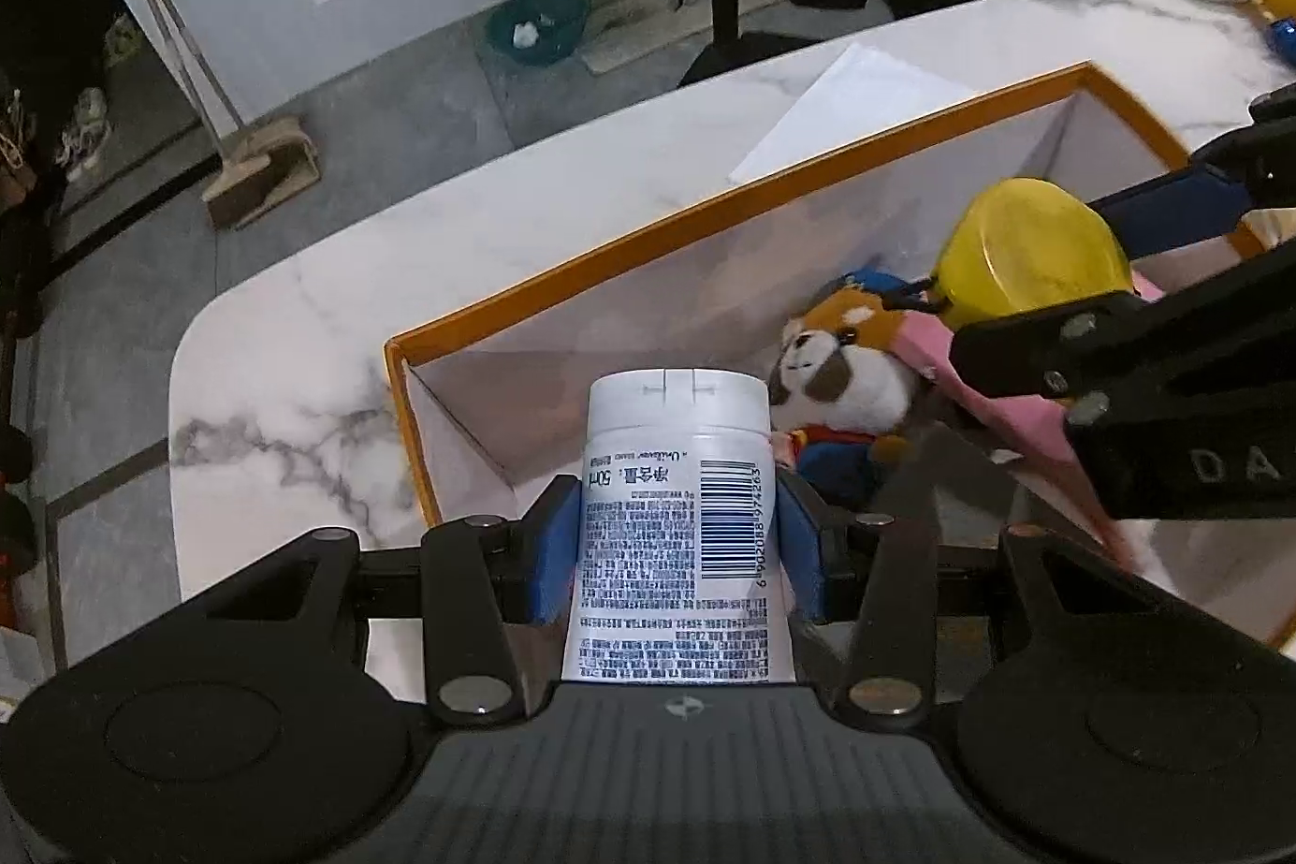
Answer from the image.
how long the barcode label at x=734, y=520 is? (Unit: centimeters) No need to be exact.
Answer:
2
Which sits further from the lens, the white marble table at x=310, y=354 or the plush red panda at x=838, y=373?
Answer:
white marble table
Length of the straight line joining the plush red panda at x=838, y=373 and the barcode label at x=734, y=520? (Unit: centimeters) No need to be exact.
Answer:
11
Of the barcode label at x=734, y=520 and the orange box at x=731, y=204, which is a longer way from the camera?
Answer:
orange box
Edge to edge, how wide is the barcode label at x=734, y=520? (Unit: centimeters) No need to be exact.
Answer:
1
